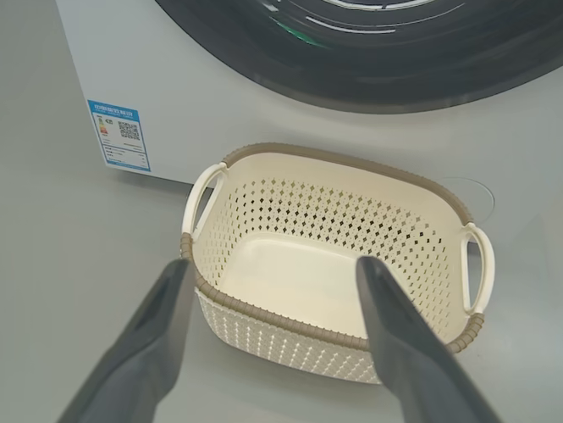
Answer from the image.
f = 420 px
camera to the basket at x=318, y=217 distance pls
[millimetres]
about 530 millimetres
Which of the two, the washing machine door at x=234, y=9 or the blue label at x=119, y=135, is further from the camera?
the blue label
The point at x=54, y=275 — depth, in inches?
about 19.0 inches
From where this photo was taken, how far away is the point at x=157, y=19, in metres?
about 0.403 metres
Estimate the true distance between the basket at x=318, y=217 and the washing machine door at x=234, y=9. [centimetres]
about 26.6 centimetres
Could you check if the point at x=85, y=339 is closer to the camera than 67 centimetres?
yes
